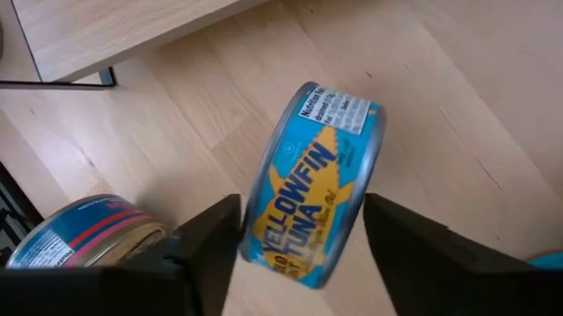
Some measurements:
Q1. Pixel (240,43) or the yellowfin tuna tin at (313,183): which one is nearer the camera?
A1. The yellowfin tuna tin at (313,183)

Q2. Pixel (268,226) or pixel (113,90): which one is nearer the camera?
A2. Pixel (268,226)

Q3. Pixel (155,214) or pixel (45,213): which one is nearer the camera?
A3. Pixel (155,214)

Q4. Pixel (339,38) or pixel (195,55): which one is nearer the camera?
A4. Pixel (339,38)

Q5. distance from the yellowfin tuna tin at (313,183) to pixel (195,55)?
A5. 135 mm

